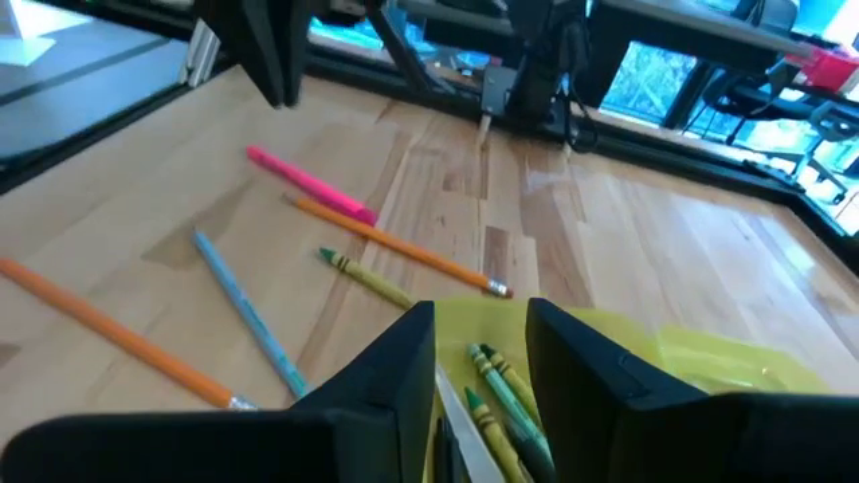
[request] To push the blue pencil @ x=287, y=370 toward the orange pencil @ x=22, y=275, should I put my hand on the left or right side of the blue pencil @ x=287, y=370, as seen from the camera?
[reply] right
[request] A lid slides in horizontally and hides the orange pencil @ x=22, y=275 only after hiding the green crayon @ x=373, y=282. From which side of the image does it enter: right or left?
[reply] right
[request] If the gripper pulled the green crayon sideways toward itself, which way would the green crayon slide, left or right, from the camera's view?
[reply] right
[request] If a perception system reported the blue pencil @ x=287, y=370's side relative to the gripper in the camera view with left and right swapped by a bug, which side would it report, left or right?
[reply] right
